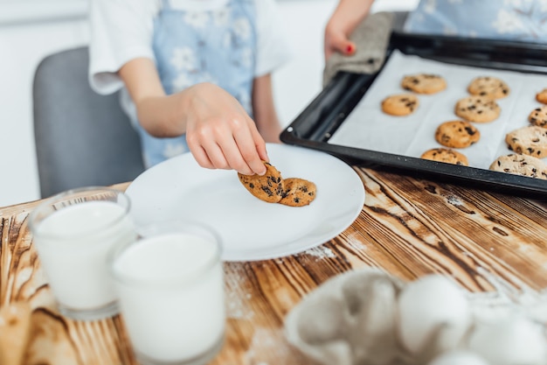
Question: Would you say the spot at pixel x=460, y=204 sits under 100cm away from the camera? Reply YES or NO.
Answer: YES

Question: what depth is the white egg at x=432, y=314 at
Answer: 53.8cm

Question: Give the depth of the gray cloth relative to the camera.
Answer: 99.1cm

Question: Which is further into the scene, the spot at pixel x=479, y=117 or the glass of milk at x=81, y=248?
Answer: The spot at pixel x=479, y=117

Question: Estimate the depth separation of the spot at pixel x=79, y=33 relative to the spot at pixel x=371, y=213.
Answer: 60.0cm

